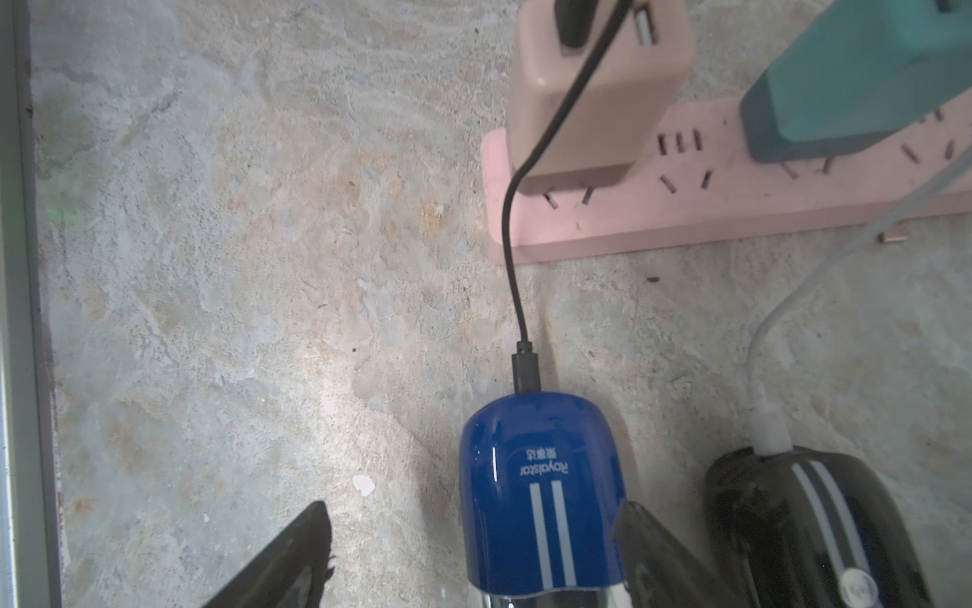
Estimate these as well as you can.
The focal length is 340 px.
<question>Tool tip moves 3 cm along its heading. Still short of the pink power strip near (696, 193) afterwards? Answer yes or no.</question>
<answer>yes</answer>
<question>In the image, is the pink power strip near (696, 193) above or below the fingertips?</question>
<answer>In the image, the pink power strip near (696, 193) is above the fingertips.</answer>
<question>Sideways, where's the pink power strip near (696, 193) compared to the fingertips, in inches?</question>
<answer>The side-to-side move that centers the gripper on the pink power strip near (696, 193) is 3.2 in right.</answer>
